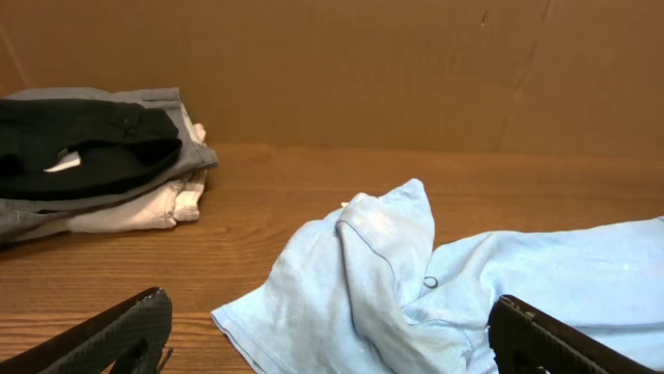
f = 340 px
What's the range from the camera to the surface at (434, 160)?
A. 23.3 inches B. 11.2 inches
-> A
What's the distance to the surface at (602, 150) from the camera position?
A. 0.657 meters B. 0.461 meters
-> A
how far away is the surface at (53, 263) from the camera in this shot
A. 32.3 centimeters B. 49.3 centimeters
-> A
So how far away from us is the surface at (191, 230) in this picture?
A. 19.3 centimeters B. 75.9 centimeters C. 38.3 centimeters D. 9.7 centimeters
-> C
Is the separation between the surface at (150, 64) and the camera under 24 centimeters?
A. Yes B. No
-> B
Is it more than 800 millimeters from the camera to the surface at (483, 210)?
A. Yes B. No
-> B
